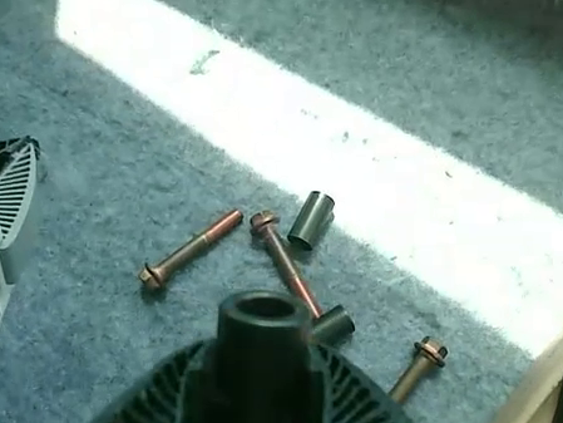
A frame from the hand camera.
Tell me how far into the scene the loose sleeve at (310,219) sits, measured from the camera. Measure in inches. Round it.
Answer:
Around 14 in.
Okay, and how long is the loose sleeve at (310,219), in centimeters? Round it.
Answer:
Around 4 cm.
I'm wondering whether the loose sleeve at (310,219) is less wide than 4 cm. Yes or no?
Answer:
Yes.
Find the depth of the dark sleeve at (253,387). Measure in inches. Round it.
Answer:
Around 4 in.
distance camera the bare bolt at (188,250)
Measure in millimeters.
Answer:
Around 349 mm.
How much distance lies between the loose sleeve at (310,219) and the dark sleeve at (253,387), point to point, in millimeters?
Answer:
Around 240 mm.
